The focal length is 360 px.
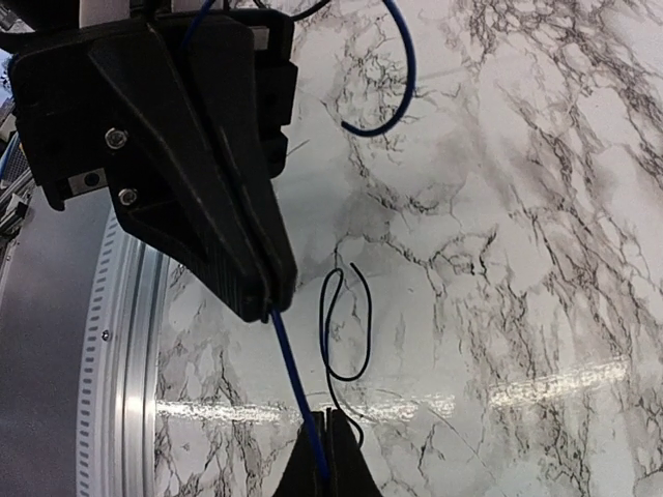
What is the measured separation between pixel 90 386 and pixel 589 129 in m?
0.467

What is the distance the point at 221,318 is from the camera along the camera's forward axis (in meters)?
0.242

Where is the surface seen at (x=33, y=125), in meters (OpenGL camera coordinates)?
(-0.087, 0.036, -0.078)

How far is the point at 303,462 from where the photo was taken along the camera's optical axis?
6.8cm

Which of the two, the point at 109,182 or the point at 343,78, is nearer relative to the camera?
the point at 109,182

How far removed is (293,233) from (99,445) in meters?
0.260

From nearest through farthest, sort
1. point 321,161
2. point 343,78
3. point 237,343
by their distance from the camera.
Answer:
point 237,343 < point 321,161 < point 343,78

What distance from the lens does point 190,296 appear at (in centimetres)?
26.2

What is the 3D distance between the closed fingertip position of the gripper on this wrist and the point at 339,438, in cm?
1.8

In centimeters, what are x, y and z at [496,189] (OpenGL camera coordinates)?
(10.7, 3.4, -20.1)

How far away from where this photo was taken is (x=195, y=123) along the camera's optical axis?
0.231ft

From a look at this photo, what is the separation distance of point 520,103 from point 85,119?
0.851ft

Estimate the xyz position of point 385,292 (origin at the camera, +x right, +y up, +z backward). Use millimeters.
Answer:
(36, -27, -204)

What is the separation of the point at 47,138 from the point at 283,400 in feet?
0.597

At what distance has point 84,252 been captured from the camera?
367mm

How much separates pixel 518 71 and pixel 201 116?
0.853 feet

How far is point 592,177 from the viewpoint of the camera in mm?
177

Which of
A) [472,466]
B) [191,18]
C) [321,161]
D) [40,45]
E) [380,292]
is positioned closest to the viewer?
[40,45]

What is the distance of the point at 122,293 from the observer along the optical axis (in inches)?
11.91

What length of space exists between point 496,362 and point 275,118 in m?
0.159

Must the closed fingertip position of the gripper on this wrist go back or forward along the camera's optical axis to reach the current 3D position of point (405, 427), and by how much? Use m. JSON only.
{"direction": "forward", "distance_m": 0.075}

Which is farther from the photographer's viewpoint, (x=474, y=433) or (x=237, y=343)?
(x=237, y=343)

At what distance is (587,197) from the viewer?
174 millimetres

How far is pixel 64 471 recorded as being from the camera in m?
0.249

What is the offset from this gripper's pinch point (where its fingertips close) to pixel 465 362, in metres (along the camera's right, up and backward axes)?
(0.073, -0.009, -0.077)

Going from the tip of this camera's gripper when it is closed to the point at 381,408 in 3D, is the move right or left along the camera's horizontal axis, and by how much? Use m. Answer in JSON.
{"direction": "right", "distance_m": 0.030}
